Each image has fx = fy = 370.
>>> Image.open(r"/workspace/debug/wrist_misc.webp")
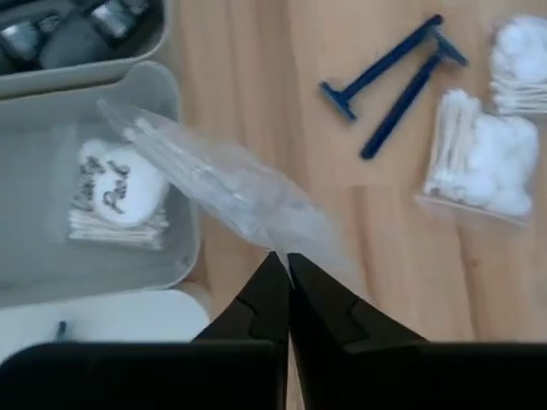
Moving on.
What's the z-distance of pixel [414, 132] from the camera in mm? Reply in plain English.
Pixel [414, 132] has a depth from the camera of 308 millimetres.
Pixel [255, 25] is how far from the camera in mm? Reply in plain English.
The distance between the camera and pixel [255, 25] comes out to 308 millimetres.
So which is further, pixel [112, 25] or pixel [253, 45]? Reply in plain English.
Of the pair pixel [112, 25] and pixel [253, 45], the one farther out is pixel [253, 45].
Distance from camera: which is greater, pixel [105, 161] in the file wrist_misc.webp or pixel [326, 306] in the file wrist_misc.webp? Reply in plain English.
Depth comparison of pixel [105, 161] in the file wrist_misc.webp and pixel [326, 306] in the file wrist_misc.webp: the farther is pixel [105, 161] in the file wrist_misc.webp.
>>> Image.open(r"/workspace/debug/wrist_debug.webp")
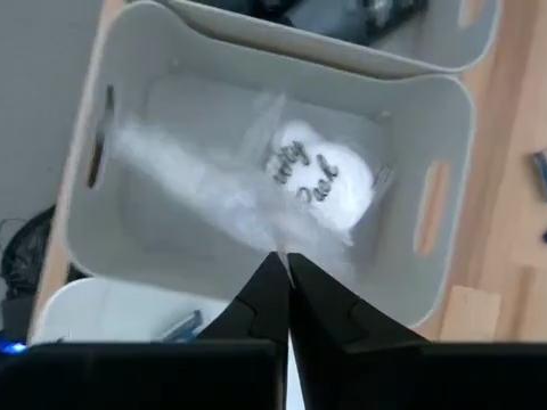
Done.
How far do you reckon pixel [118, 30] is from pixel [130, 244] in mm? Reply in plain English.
Measured point to point, pixel [118, 30] and pixel [130, 244] are 128 millimetres apart.
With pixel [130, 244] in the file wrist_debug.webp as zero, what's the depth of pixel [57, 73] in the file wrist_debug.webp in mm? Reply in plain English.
Subtracting the depth of pixel [130, 244] in the file wrist_debug.webp from that of pixel [57, 73] in the file wrist_debug.webp gives 766 millimetres.
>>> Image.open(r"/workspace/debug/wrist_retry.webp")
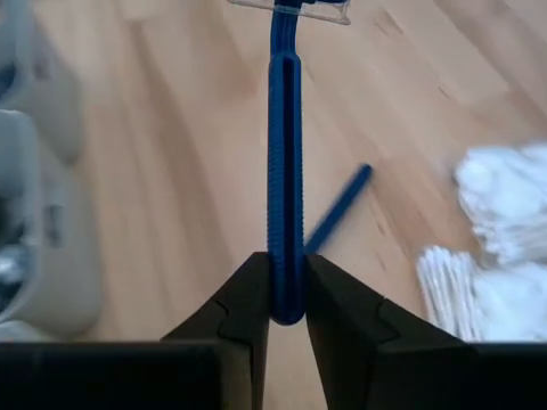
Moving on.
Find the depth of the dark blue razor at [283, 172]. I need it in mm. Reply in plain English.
Looking through the camera, the dark blue razor at [283, 172] is about 107 millimetres away.
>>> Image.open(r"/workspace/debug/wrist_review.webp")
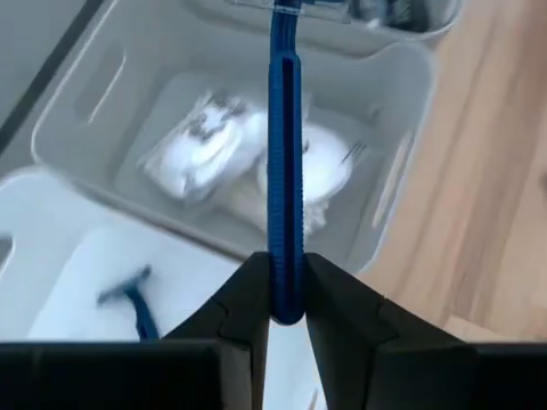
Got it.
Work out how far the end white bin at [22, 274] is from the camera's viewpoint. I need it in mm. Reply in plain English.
The z-distance from the camera to the end white bin at [22, 274] is 220 millimetres.
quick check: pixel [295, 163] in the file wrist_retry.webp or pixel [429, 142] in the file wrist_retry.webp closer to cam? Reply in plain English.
For pixel [295, 163] in the file wrist_retry.webp versus pixel [429, 142] in the file wrist_retry.webp, closer to the camera is pixel [295, 163] in the file wrist_retry.webp.
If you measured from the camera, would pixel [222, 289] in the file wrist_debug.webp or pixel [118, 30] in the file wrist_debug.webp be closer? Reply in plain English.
Pixel [222, 289] in the file wrist_debug.webp and pixel [118, 30] in the file wrist_debug.webp differ in depth, and the closer of them is pixel [118, 30] in the file wrist_debug.webp.
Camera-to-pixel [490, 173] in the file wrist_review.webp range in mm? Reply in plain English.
Looking through the camera, pixel [490, 173] in the file wrist_review.webp is about 258 millimetres away.
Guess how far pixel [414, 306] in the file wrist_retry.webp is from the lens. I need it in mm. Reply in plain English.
Pixel [414, 306] in the file wrist_retry.webp appears at a camera distance of 228 millimetres.
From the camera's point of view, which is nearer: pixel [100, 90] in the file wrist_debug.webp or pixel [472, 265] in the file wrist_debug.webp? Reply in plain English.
Looking at pixel [100, 90] in the file wrist_debug.webp and pixel [472, 265] in the file wrist_debug.webp, the camera sits closer to pixel [100, 90] in the file wrist_debug.webp.
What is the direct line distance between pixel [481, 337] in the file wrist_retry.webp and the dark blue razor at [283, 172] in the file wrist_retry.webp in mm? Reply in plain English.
The straight-line distance between pixel [481, 337] in the file wrist_retry.webp and the dark blue razor at [283, 172] in the file wrist_retry.webp is 161 millimetres.
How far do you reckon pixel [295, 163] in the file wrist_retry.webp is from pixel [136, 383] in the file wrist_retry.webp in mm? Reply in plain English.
The straight-line distance between pixel [295, 163] in the file wrist_retry.webp and pixel [136, 383] in the file wrist_retry.webp is 82 millimetres.
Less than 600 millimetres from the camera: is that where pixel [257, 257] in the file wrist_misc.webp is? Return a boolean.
true
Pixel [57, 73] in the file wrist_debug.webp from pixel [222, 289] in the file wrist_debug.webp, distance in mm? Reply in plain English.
The vector from pixel [57, 73] in the file wrist_debug.webp to pixel [222, 289] in the file wrist_debug.webp has a length of 1071 millimetres.
